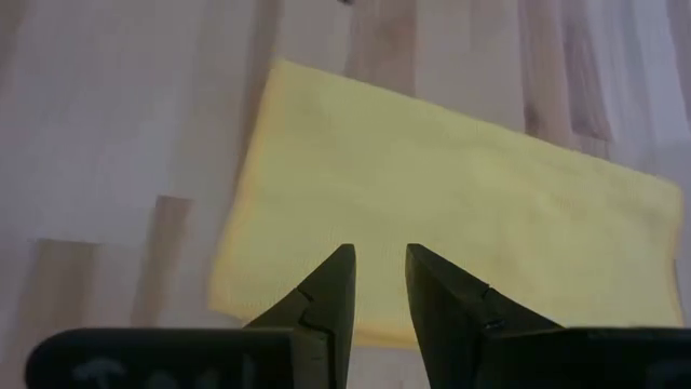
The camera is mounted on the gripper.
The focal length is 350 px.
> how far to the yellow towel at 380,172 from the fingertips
4 inches.
